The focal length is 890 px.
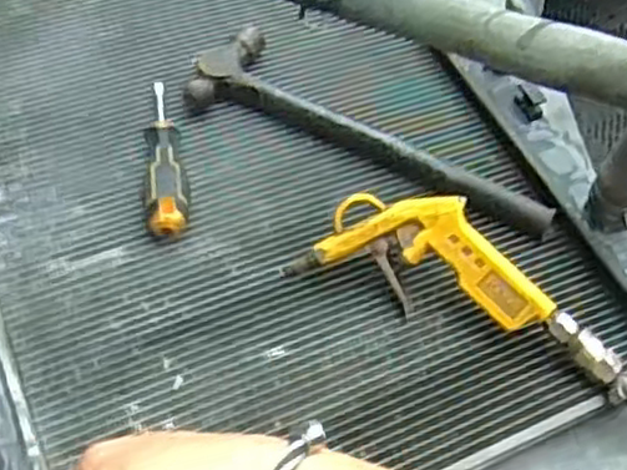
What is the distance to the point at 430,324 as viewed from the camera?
579 millimetres

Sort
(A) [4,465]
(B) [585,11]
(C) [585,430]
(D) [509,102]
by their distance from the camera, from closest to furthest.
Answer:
(A) [4,465], (C) [585,430], (D) [509,102], (B) [585,11]

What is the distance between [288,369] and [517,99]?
0.945ft

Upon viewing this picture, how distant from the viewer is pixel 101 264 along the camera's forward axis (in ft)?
1.980

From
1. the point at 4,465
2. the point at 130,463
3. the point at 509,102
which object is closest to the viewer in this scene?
the point at 130,463

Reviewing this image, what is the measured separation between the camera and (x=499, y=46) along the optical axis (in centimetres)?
54.2

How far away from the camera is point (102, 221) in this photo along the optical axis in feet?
2.058

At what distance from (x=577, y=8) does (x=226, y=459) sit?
169.3cm

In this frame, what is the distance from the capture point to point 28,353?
0.558 m

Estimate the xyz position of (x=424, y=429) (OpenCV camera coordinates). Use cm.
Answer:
(6.8, 11.9, 54.0)

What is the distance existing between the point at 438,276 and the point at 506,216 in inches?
2.85

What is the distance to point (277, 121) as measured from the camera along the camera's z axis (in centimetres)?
69.1

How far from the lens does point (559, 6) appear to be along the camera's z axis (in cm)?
184.8

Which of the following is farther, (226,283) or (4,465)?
(226,283)

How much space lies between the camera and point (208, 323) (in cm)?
57.8

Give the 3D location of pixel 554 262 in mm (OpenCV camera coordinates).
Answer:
(170, 19, 614)

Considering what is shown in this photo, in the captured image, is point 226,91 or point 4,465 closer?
point 4,465

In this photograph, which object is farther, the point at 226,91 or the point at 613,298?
the point at 226,91

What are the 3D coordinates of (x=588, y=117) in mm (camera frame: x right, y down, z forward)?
(236, -101, 744)

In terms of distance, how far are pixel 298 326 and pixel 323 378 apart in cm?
4.1

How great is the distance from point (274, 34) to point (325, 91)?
0.222 feet

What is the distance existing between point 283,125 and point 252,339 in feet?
0.629

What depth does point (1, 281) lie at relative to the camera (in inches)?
23.25
